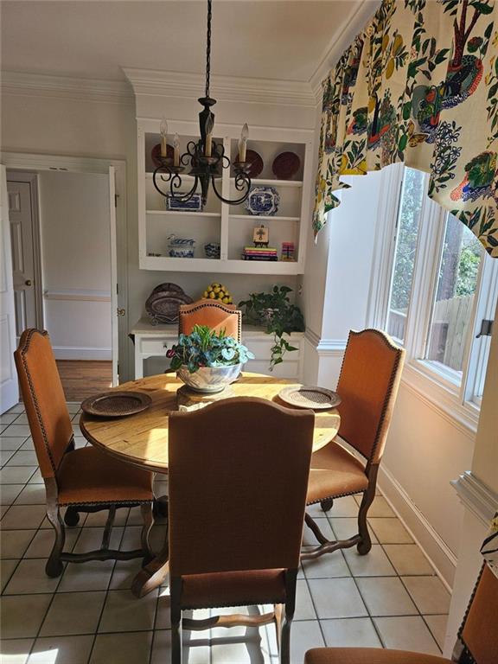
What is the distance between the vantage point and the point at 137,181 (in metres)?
3.36

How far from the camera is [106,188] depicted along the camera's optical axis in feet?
16.7

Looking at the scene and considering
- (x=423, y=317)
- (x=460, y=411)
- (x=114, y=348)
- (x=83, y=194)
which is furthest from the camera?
(x=83, y=194)

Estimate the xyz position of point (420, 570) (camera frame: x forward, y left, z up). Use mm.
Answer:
(2035, -810, -1124)

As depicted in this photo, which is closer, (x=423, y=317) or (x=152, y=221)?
(x=423, y=317)

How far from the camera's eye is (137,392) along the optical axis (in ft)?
6.80

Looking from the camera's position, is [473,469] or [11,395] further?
[11,395]

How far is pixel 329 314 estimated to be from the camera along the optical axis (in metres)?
3.00

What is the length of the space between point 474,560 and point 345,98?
2272 millimetres

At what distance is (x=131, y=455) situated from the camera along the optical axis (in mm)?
1524

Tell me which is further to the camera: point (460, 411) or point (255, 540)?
point (460, 411)

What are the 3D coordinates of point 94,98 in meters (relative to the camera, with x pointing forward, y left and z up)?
(3.46, 1.24, 1.87)

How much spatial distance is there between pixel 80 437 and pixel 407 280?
8.51 ft

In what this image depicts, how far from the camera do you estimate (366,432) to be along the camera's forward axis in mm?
2043

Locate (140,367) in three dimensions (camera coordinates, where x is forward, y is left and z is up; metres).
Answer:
(3.45, 0.87, -0.29)

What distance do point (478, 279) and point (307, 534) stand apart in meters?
1.49

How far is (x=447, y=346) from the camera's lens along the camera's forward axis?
2182 mm

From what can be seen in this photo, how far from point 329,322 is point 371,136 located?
1302 mm

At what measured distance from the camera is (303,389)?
6.98ft

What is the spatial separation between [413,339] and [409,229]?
2.24 ft

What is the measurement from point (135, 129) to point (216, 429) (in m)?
3.18

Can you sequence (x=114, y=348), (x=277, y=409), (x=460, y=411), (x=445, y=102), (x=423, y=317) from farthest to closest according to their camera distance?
(x=114, y=348), (x=423, y=317), (x=460, y=411), (x=445, y=102), (x=277, y=409)

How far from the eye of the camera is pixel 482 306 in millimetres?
1789
